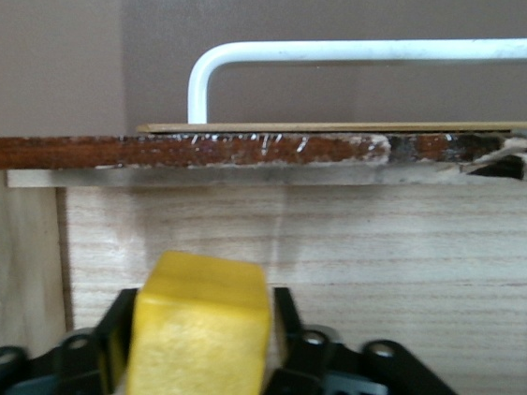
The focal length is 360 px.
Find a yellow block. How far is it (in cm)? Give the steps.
Pixel: (199, 329)
Opposite edges: (133, 320), (270, 337)
Apparent size = √((270 − 133)² + (337 − 320)²) = 138 px
Actual size ≈ 4.8 cm
Distance = focal length × actual size / apparent size = 360 × 4.8 / 138 = 12.5 cm
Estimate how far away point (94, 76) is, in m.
0.266
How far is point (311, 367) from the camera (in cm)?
9.6
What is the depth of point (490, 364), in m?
0.183
